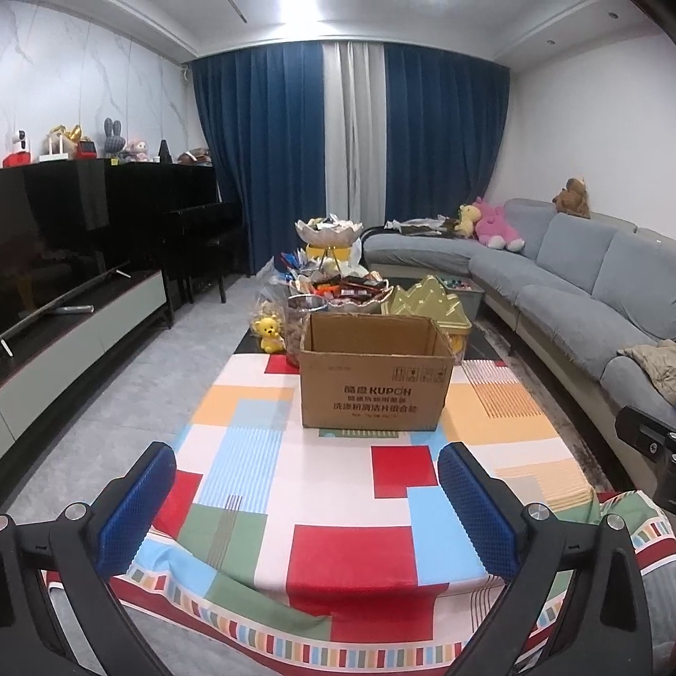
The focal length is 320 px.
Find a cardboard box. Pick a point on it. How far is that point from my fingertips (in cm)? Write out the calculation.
Where the fingertips would meet: at (306, 436), depth ≈ 13.1 cm
Cardboard box: at (372, 372), depth ≈ 46.2 cm
Ahead = object depth − fingertip depth = 46.2 − 13.1 = 33.1 cm
Right of the fingertips ≈ 9.7 cm
Down from the fingertips ≈ -0.7 cm
Total distance = √(ahead² + right² + down²) = √(33.1² + 9.7² + (-0.7)²) = 34.5 cm
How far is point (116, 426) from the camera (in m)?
1.119
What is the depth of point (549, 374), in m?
1.235
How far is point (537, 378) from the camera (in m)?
1.290
